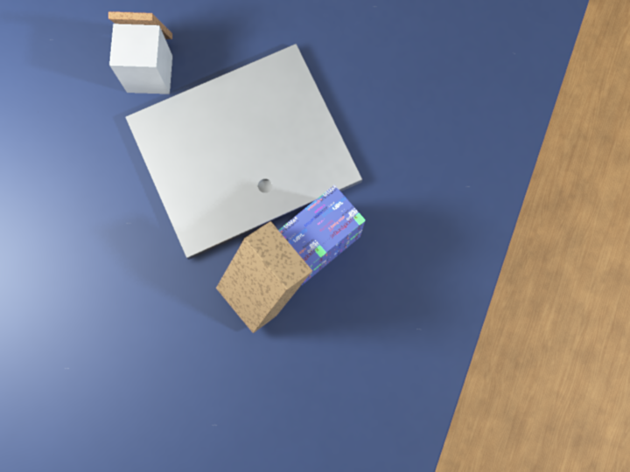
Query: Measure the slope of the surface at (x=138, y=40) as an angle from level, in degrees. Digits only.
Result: 0
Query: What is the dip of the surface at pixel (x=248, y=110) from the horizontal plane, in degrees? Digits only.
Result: 0
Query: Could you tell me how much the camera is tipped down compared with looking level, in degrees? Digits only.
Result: 79
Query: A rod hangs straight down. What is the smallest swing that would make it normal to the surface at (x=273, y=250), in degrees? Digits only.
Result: 25
